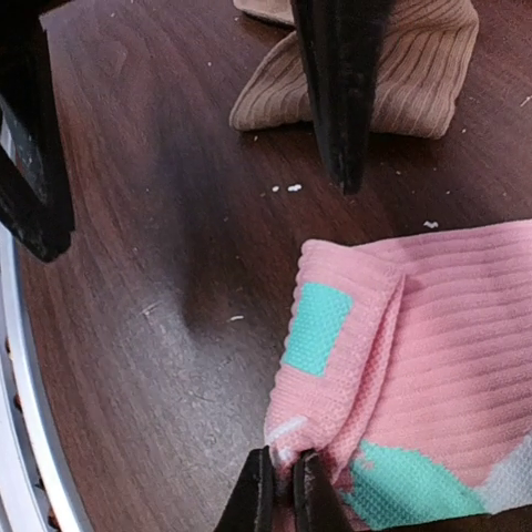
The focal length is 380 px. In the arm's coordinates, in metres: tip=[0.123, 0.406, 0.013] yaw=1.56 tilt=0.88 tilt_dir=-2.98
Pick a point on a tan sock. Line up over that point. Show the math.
Tan sock: pixel (431, 33)
Going straight down, the gripper lands at: (284, 464)
Gap right in the image ≈ 0.076 m
Gap up in the image ≈ 0.169 m
Image right, in the arm's axes = (cos(yaw), sin(yaw)) = (cos(1.56), sin(1.56)) = (0.011, 1.000)
Image up, in the arm's axes = (-sin(yaw), cos(yaw)) = (-1.000, 0.011)
Move = gap right * image right + gap up * image up = 0.076 * (0.011, 1.000) + 0.169 * (-1.000, 0.011) = (-0.168, 0.078) m
Goal = tip + move = (0.123, 0.406) + (-0.168, 0.078) = (-0.045, 0.484) m
Distance to move = sqrt((-0.168)^2 + 0.078^2) = 0.185 m
Lined up before moving (within 0.02 m)? 0.185 >= 0.02, so no
